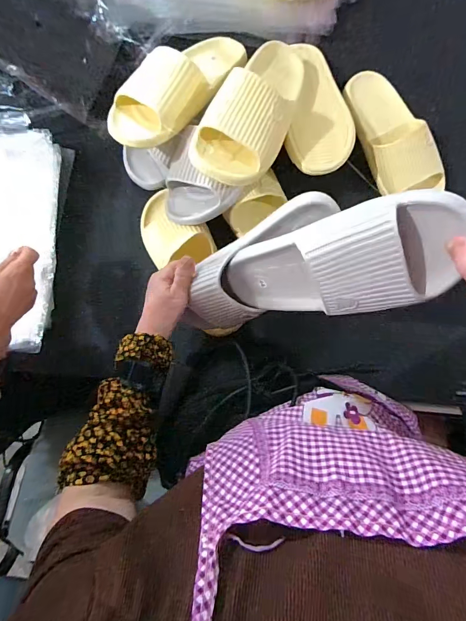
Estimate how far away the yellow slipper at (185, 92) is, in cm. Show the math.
Opposite edges: (221, 37), (122, 145)
True size across the line of sight ≈ 20.7 cm
Size in the image = √((221 - 122)² + (145 - 37)²) = 147 px
Focal length ≈ 350 px
Distance from the camera = focal length × true size / size in the image = 350 × 20.7 / 147 = 49.3 cm
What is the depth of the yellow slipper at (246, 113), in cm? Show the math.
Opposite edges: (285, 43), (216, 181)
True size across the line of sight ≈ 20.7 cm
Size in the image = √((285 - 216)² + (181 - 43)²) = 154 px
Distance from the camera = focal length × true size / size in the image = 350 × 20.7 / 154 = 47.0 cm
